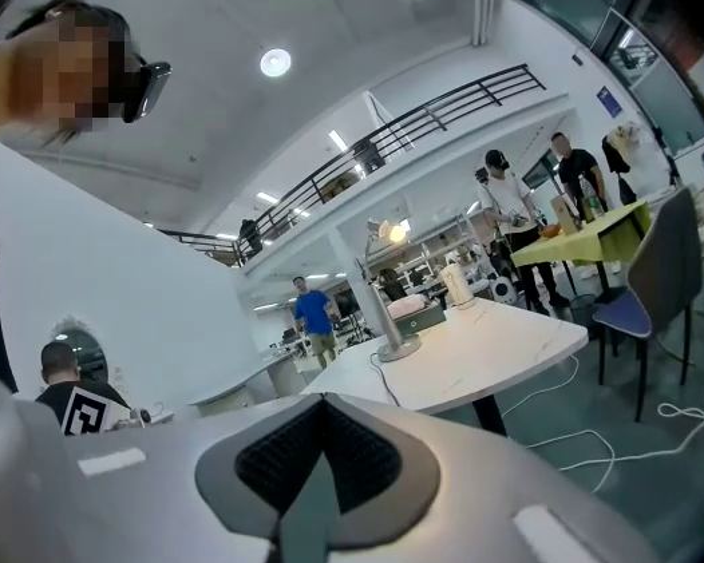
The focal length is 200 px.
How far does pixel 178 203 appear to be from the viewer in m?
4.631

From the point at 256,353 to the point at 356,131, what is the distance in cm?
605.5

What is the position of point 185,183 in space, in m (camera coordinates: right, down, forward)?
(-4.496, -2.809, 4.239)

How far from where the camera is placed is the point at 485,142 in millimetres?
2657

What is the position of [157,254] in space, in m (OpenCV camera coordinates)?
(-1.888, -0.298, 1.463)

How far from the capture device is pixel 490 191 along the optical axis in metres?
1.921

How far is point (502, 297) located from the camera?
2549mm

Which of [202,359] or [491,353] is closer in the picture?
[491,353]

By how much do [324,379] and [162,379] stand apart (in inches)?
58.54

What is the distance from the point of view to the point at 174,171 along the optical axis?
373.5 centimetres

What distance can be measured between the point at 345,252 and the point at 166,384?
10.090ft

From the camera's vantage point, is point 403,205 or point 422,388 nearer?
point 422,388

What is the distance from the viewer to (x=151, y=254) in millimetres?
1409

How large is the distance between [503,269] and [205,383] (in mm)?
4008

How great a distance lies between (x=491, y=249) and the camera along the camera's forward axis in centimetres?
294.0

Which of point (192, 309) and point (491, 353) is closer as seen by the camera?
point (491, 353)

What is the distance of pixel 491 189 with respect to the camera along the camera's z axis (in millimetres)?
1897
